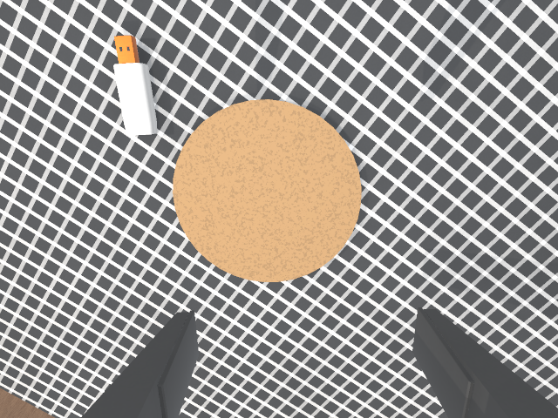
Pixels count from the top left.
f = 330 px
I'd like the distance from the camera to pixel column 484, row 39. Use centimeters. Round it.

15 centimeters

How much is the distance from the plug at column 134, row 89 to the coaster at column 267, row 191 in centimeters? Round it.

8 centimeters

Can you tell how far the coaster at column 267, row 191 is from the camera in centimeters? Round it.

18 centimeters

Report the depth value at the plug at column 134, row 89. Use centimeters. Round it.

16 centimeters

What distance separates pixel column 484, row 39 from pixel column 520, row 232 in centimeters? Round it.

10 centimeters

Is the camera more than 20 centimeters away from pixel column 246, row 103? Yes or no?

no

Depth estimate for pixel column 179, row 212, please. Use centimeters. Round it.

18 centimeters

